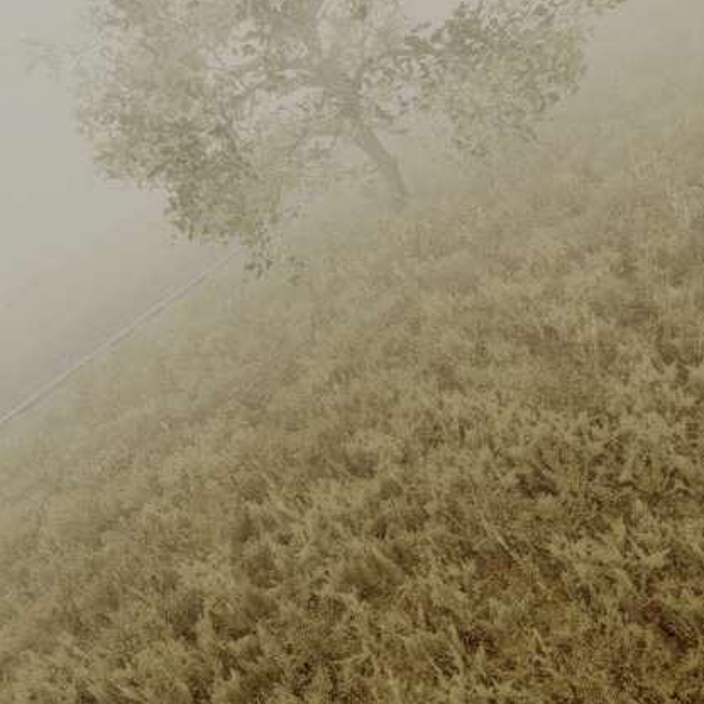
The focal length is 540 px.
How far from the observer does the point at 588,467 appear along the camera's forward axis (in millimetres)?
4384

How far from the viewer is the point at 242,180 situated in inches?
271

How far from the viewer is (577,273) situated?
628cm

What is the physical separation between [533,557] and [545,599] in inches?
12.7

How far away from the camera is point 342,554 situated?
14.0ft

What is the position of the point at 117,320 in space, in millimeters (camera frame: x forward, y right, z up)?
(14802, -6739, 905)

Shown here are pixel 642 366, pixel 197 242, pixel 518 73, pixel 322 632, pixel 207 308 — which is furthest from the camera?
pixel 197 242

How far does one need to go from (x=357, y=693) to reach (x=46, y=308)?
25049 mm

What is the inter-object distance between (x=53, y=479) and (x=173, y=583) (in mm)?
4262

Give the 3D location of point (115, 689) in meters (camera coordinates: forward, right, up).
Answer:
(4.29, -1.91, -2.69)

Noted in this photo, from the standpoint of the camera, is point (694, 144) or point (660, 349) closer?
point (660, 349)

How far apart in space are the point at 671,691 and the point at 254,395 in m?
5.69

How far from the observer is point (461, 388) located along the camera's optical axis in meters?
5.84

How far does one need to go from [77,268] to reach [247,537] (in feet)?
100

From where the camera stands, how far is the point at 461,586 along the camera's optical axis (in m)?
3.72

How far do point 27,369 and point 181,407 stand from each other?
9404 mm

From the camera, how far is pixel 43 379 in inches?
513

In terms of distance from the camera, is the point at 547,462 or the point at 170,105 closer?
the point at 547,462

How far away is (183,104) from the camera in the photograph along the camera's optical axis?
662cm

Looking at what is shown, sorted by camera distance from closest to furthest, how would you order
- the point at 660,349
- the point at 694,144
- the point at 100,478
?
1. the point at 660,349
2. the point at 100,478
3. the point at 694,144

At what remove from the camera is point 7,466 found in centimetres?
849

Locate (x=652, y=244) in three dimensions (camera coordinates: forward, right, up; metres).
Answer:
(5.90, 3.05, 1.13)

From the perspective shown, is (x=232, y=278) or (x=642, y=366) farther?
(x=232, y=278)
